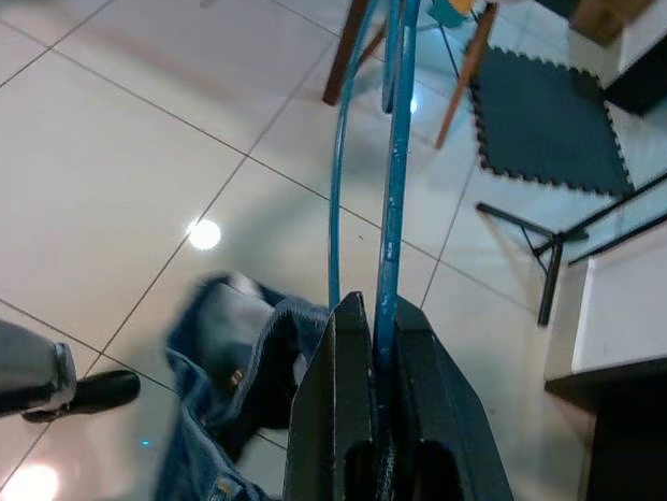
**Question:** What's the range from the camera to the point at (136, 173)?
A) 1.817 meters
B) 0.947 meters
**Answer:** B

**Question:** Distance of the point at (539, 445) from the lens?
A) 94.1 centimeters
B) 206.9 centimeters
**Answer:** A

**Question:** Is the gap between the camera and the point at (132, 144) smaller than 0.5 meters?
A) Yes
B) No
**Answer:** B

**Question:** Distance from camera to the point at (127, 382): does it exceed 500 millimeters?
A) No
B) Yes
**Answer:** B

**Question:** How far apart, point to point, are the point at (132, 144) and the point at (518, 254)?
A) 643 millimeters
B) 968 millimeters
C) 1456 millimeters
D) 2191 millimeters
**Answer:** B

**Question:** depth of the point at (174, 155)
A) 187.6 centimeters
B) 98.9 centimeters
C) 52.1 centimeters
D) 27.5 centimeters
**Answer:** B

